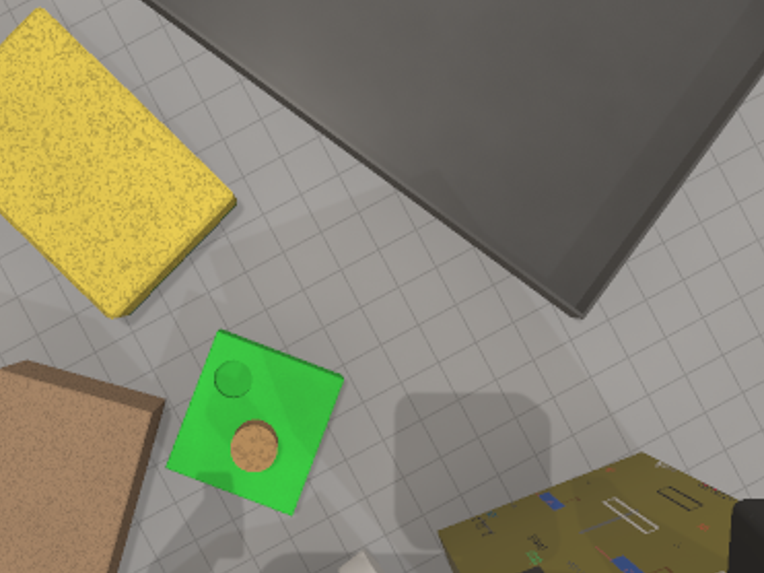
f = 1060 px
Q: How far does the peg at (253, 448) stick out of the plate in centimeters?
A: about 1.8 centimetres
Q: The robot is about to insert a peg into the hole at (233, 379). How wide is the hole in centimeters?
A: about 1.6 centimetres
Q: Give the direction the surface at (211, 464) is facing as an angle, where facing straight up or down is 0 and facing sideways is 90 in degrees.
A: about 0 degrees
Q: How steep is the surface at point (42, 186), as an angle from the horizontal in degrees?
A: about 0 degrees
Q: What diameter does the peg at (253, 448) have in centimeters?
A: about 1.8 centimetres
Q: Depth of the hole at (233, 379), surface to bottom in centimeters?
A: about 0.7 centimetres
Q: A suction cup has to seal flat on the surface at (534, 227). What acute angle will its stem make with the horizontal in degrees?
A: about 90 degrees
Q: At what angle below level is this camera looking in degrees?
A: about 85 degrees
